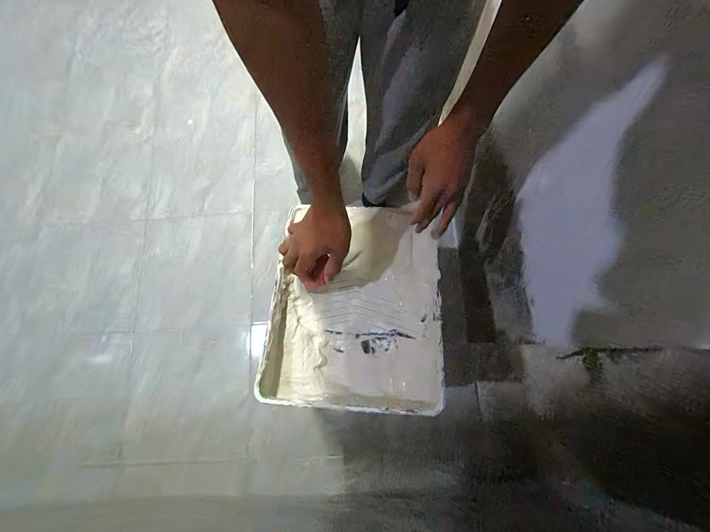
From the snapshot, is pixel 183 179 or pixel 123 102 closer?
pixel 183 179

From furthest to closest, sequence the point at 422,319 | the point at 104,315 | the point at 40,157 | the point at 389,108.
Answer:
the point at 40,157, the point at 104,315, the point at 389,108, the point at 422,319

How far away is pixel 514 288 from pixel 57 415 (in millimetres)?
1300

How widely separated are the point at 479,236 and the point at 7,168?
5.447 ft

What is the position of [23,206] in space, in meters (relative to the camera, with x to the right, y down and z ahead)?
(-1.191, -0.212, 1.091)

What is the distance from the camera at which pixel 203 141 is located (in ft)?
3.751

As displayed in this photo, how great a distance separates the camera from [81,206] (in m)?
1.136

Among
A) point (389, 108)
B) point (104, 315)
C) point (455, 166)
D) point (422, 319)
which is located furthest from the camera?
point (104, 315)

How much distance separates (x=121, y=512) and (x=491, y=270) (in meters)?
1.170

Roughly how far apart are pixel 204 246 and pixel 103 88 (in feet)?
2.732

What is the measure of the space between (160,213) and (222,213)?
0.212m

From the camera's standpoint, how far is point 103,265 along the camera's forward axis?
3.439 ft

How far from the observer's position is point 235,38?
0.268m

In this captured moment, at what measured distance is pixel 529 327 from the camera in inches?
23.41

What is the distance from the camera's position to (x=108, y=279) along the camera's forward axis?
1.047 meters

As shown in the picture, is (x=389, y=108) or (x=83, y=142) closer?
(x=389, y=108)

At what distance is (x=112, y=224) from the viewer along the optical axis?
3.505 ft

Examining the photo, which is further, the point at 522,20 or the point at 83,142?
the point at 83,142

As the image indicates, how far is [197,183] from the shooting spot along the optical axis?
3.609ft

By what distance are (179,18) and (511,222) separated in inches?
61.83

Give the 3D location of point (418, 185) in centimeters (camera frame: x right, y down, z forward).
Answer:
(9.2, -11.8, 44.6)

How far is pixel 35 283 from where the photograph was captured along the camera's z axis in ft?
3.480

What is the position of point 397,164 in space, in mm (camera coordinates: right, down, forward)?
(118, -277, 832)
